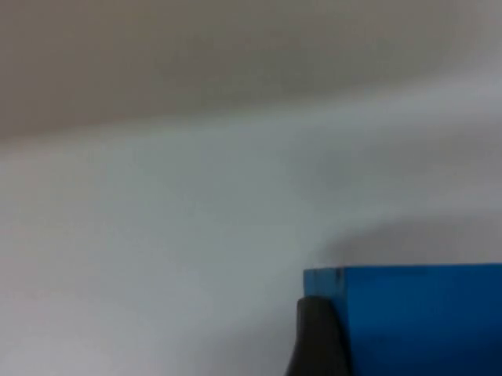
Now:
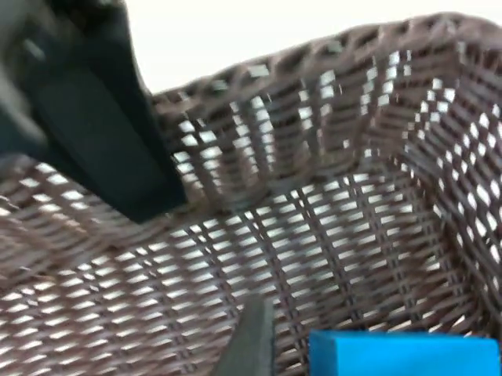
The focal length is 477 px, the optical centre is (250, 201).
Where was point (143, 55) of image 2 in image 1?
out of view
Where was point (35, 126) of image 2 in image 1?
out of view
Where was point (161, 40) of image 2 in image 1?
out of view
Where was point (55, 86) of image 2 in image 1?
out of view
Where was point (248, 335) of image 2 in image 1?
on the gripper
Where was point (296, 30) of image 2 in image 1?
out of view
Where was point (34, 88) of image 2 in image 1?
out of view
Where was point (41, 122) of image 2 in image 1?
out of view
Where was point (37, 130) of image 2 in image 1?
out of view
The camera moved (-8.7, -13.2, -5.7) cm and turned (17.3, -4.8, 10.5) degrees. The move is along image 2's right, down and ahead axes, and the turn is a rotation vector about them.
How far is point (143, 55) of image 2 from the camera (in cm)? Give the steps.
Match in image 1: out of view, so can't triangulate
Estimated depth ≈ 39.2 cm
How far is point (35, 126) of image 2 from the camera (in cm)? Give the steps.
Match in image 1: out of view, so can't triangulate
Estimated depth ≈ 13.7 cm
